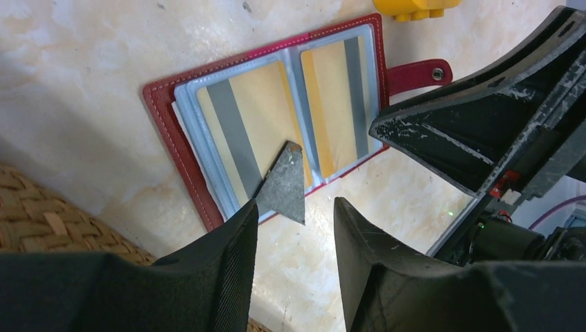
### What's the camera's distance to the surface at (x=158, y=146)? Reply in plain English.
In camera coordinates, the surface at (x=158, y=146) has a depth of 15.7 centimetres.

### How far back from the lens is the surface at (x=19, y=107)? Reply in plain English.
Looking through the camera, the surface at (x=19, y=107) is about 12.4 centimetres away.

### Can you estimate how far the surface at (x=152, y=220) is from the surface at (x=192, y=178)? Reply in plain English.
Measured in 3D, the distance from the surface at (x=192, y=178) to the surface at (x=152, y=220) is 3.2 centimetres.

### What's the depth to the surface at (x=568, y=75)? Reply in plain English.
In this image, the depth of the surface at (x=568, y=75) is roughly 13.4 centimetres.

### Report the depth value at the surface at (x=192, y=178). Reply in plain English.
The camera is separated from the surface at (x=192, y=178) by 16.8 centimetres.

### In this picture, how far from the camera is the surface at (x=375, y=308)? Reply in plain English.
The camera is separated from the surface at (x=375, y=308) by 6.8 centimetres.

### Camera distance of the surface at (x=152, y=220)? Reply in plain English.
The scene depth at the surface at (x=152, y=220) is 16.6 centimetres.

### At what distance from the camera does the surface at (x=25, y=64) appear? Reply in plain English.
The surface at (x=25, y=64) is at a depth of 12.1 centimetres.

